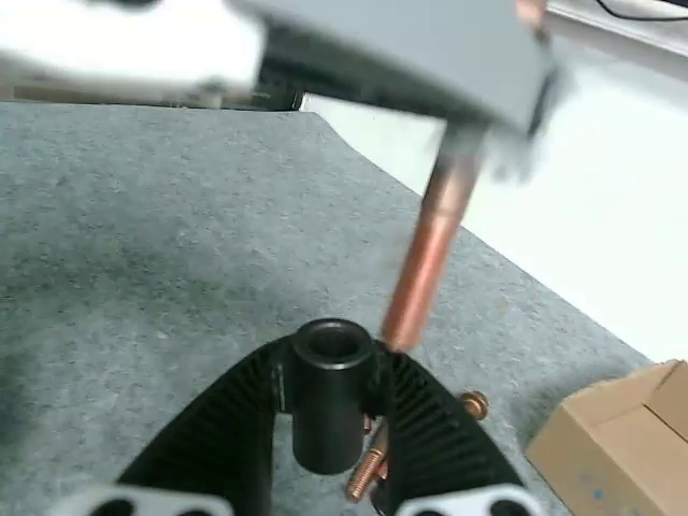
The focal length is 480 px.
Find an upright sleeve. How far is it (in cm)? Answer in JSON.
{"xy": [328, 399], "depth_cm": 11.2}
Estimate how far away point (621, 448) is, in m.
0.335
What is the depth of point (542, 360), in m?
0.397
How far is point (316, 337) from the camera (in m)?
0.119
